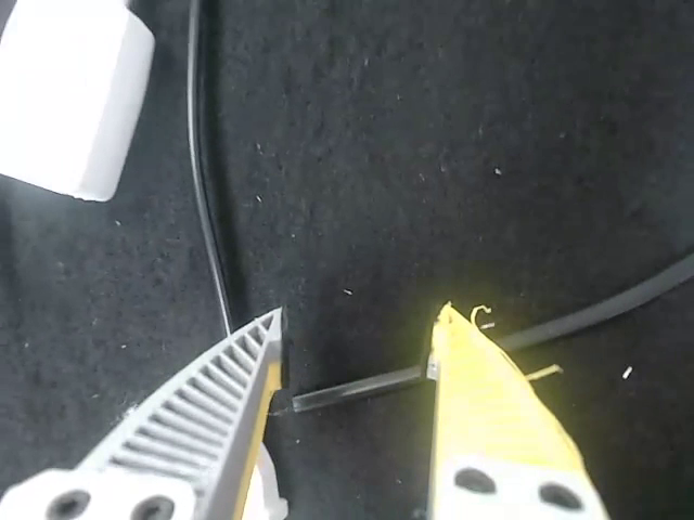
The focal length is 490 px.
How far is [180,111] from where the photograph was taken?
140mm

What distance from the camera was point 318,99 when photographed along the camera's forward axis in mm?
138

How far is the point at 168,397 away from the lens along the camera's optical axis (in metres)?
0.09

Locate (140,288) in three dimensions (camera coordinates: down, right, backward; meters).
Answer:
(0.010, -0.055, -0.139)

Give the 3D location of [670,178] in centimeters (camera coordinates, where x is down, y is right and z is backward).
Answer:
(-2.0, 9.0, -13.2)

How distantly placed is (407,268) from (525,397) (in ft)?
0.17

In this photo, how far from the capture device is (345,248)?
0.14m

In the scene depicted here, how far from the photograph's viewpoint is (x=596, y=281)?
13.2 cm

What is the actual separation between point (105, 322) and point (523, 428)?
11.2cm

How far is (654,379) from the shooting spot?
0.426 feet

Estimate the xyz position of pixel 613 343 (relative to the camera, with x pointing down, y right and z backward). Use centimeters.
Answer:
(2.4, 7.4, -13.1)

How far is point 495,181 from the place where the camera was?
135 millimetres

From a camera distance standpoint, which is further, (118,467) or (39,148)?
(39,148)

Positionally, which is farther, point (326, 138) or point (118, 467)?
point (326, 138)

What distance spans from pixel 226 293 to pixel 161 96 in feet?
0.19

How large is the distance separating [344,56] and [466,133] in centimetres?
4.0

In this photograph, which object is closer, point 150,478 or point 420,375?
point 150,478

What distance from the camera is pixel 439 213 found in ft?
0.45

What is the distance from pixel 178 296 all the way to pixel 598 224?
0.12 m

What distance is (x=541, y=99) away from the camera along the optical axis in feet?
0.44

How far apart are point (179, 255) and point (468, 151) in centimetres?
8.6
